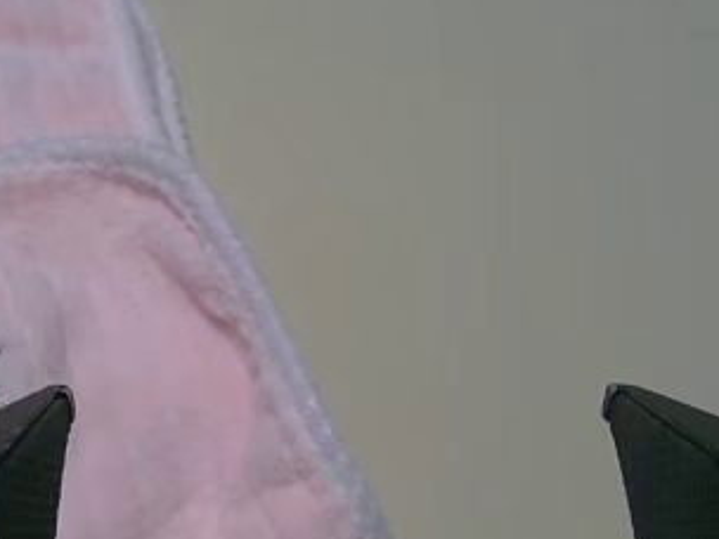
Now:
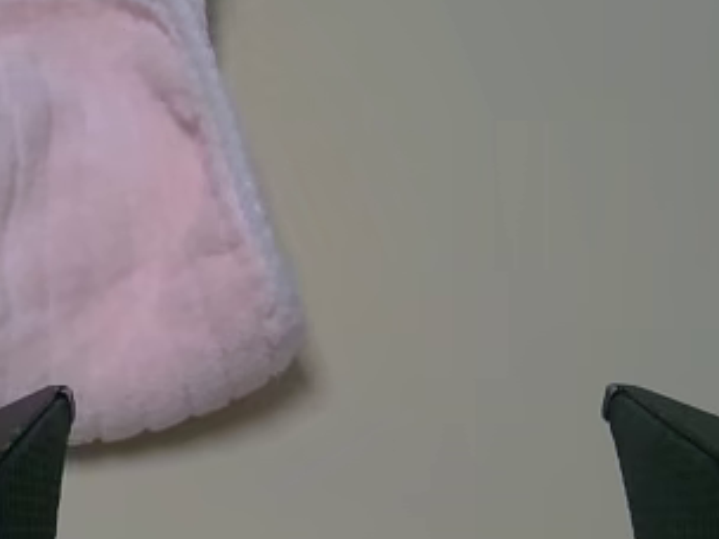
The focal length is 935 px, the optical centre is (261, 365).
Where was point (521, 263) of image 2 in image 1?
[513, 171]
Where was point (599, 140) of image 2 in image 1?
[583, 52]
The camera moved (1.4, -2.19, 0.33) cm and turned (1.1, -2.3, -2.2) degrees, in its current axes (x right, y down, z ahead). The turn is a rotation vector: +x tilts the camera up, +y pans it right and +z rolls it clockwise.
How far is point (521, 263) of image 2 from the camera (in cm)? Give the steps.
In image 1: (513, 171)
Lens distortion: small
Without the rotation = (513, 171) rotated by (-1.1, 2.3, 2.2) degrees = (560, 198)
Parallax in y = 198 - 263 = -65 px
Pixels from centre = 198 - 365 = -167 px
Depth = (focal length * move down - pixels from centre * move ahead) / parallax = (935 * (-2.19) - (-167) * 0.33) / (-65) = (-2047.65 - (-55.11)) / (-65) = -1992.54 / (-65) = 30.7 cm
